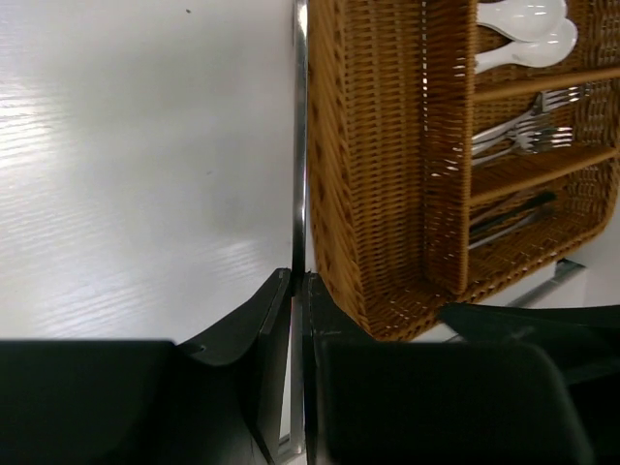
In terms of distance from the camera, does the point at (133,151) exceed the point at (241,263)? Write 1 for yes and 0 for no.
0
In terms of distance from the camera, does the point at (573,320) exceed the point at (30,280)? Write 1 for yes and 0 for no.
0
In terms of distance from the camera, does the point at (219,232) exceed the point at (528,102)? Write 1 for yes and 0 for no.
0
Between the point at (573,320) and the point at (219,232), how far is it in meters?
0.220 m.
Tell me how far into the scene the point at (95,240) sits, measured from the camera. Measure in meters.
0.238 m.
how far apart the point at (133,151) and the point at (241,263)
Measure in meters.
0.111 m.
